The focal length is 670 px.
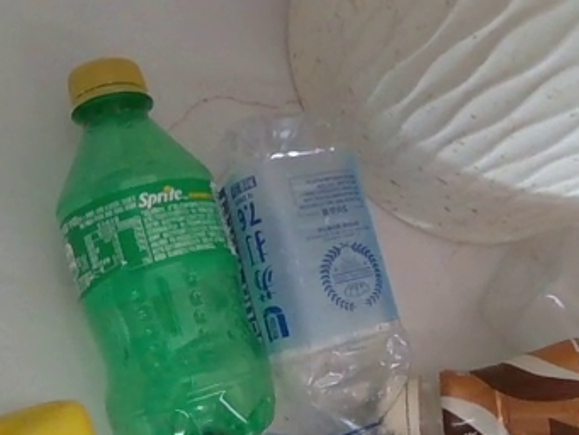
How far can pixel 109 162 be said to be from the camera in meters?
0.262

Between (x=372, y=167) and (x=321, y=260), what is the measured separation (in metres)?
0.074

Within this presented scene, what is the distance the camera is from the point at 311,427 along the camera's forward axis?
10.70 inches

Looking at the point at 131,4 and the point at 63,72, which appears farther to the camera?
the point at 131,4

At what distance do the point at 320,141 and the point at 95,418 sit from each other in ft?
0.473

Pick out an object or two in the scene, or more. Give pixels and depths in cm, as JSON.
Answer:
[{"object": "yellow cap", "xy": [107, 80], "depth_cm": 27.7}]

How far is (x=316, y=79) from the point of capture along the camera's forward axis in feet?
1.085

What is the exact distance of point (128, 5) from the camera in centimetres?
33.7

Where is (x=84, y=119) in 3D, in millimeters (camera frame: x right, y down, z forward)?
(-82, -40, 281)

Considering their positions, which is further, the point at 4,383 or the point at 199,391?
the point at 4,383

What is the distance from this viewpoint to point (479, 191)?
0.291m

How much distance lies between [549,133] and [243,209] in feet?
0.412

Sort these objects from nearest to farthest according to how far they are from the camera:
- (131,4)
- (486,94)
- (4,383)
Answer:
(486,94)
(4,383)
(131,4)

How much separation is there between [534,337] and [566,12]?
18.9cm

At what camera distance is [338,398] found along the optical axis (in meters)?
0.268

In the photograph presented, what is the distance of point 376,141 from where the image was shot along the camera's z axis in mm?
309

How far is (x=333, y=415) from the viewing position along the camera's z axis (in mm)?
269

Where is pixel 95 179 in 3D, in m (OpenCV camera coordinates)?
(-0.071, -0.014, 0.258)
